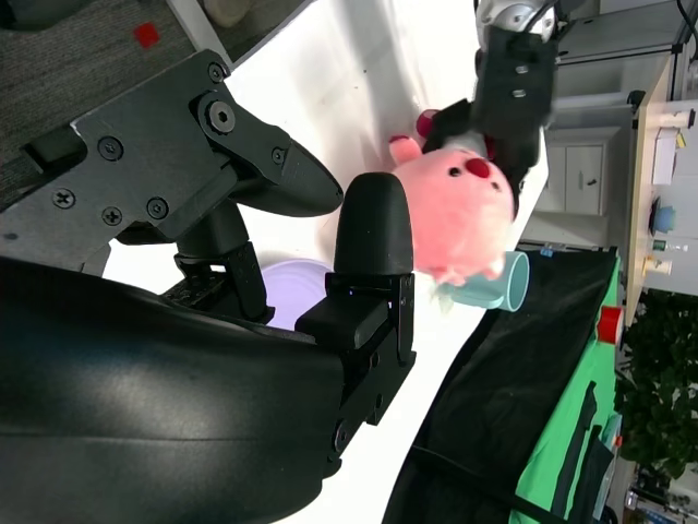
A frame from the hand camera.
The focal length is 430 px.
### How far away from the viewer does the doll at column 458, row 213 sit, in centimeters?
34.2 centimeters

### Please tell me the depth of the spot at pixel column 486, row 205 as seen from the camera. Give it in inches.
13.3 inches

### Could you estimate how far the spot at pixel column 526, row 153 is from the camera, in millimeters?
351 millimeters

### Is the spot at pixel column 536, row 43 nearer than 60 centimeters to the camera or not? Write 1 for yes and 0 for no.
1

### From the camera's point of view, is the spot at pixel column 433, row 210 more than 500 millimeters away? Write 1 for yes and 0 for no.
0

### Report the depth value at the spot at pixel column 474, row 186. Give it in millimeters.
337 millimeters

